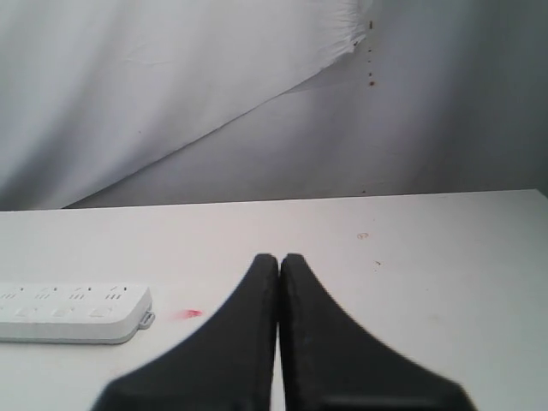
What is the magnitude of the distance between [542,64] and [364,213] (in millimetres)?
383

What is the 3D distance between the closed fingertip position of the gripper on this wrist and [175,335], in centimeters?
33.9

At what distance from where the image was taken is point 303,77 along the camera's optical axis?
742mm

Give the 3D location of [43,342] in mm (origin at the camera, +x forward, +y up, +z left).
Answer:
(430, -158, 232)

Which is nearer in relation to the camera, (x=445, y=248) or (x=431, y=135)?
(x=445, y=248)

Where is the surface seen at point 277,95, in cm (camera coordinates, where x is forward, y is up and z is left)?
(75.5, 16.3, -0.8)

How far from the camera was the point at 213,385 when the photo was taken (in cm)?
5.5

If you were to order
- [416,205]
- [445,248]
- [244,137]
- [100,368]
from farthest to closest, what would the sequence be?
1. [244,137]
2. [416,205]
3. [445,248]
4. [100,368]

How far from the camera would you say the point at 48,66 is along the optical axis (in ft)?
2.40

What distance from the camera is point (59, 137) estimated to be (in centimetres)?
78.2

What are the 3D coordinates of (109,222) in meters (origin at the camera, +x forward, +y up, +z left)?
(0.672, -0.056, 0.260)

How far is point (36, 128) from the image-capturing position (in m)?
0.78

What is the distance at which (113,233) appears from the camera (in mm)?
637

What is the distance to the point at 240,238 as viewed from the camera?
59.0cm

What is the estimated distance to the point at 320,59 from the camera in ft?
2.39

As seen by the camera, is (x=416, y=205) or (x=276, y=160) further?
(x=276, y=160)

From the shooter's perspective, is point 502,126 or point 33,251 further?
point 502,126

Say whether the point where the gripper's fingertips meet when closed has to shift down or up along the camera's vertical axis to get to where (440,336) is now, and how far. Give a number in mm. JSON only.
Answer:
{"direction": "down", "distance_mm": 105}

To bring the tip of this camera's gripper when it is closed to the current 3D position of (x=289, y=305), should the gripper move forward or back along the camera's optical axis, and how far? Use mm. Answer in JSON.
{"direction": "back", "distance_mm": 30}

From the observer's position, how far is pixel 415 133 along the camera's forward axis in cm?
77.0

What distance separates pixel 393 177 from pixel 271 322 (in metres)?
0.76

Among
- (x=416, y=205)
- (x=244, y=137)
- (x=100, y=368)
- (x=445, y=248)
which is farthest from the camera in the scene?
(x=244, y=137)

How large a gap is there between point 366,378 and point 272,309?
3.5 cm

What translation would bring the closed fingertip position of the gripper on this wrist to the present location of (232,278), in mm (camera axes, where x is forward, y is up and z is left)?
(383, -76, 50)

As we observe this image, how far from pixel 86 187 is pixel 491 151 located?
75.6cm

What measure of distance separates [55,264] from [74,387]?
24.0cm

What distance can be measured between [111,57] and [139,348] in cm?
51.4
